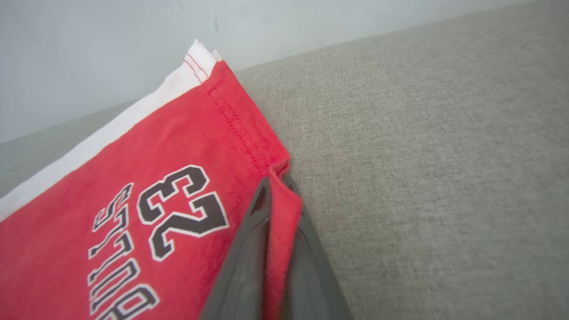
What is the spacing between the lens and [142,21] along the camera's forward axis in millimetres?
295

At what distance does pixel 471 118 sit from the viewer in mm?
93

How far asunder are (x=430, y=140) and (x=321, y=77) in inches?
3.25

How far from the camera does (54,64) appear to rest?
0.34 m

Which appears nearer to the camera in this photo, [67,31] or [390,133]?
[390,133]

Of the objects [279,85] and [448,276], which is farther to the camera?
[279,85]

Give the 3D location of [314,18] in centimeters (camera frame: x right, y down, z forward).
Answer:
(4.1, -21.5, 28.9)

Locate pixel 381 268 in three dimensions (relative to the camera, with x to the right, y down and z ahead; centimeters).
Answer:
(3.2, 3.0, 7.1)

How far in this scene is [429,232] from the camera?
7.3 centimetres

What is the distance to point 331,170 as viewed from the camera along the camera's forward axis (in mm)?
97

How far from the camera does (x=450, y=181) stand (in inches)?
3.16

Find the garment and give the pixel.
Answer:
[146, 169]

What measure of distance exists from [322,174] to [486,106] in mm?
81

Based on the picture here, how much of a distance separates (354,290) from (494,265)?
1.70 inches

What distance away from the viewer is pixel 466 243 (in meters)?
0.07

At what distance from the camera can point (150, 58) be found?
338mm

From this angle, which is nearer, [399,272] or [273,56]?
[399,272]

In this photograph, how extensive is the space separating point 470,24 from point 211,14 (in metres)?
0.29
